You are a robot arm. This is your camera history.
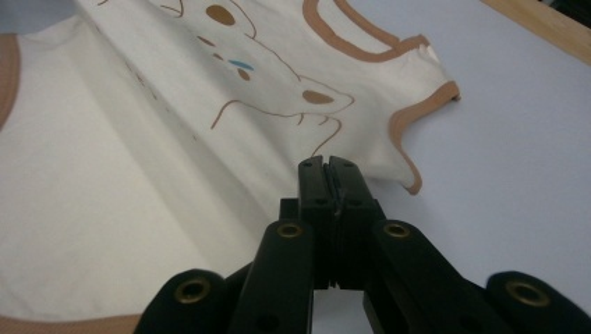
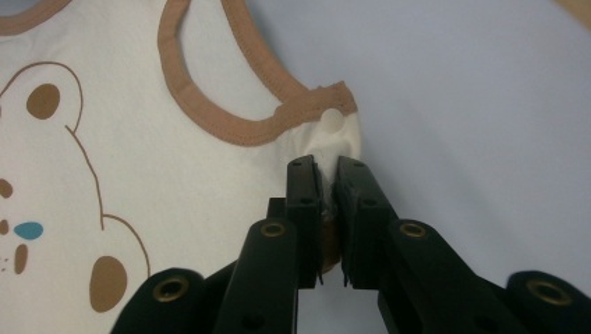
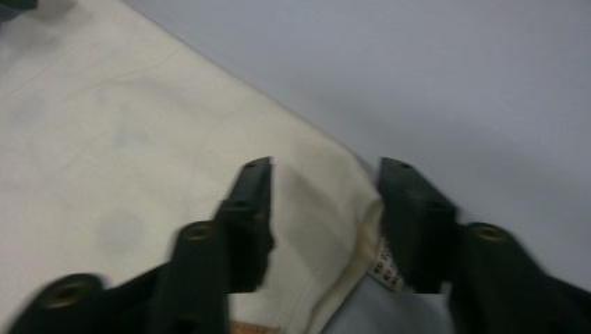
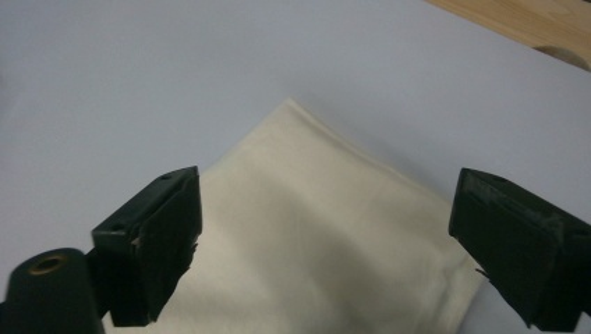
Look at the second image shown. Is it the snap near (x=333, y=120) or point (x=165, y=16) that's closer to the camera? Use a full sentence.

When the snap near (x=333, y=120) and point (x=165, y=16) are compared by distance to the camera, the closer is the snap near (x=333, y=120).

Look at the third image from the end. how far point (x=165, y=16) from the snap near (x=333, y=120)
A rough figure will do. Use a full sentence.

Measured point to point, point (x=165, y=16) and the snap near (x=333, y=120) are 6 in apart.

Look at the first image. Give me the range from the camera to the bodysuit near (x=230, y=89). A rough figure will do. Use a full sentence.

The bodysuit near (x=230, y=89) is at a depth of 7 in.

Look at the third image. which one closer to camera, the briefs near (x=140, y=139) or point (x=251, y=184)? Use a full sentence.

The briefs near (x=140, y=139) and point (x=251, y=184) differ in depth, and the closer of them is point (x=251, y=184).

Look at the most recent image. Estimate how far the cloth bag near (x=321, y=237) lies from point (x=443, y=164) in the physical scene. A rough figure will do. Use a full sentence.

The vector from point (x=443, y=164) to the cloth bag near (x=321, y=237) has a length of 3 in.

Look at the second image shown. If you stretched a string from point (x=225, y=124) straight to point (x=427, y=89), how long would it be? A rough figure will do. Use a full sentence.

The direct distance between point (x=225, y=124) and point (x=427, y=89) works out to 5 in.

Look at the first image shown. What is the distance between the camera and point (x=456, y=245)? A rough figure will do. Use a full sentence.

From the lens, point (x=456, y=245) is about 7 in away.

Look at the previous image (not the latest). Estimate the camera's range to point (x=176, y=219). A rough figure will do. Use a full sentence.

Looking through the camera, point (x=176, y=219) is about 5 in away.

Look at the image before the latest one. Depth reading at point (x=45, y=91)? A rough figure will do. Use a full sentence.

The image puts point (x=45, y=91) at a depth of 7 in.

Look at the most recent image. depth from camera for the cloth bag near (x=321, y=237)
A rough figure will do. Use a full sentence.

The cloth bag near (x=321, y=237) has a depth from the camera of 7 in.

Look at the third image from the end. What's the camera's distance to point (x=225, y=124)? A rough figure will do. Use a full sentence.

From the lens, point (x=225, y=124) is about 6 in away.

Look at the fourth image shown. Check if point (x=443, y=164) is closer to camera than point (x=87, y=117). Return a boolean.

True

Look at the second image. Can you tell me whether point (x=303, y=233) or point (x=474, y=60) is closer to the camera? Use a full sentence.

For point (x=303, y=233) versus point (x=474, y=60), closer to the camera is point (x=303, y=233).

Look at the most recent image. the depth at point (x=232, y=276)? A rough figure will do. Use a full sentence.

Along the camera's viewing axis, point (x=232, y=276) is 7 in out.

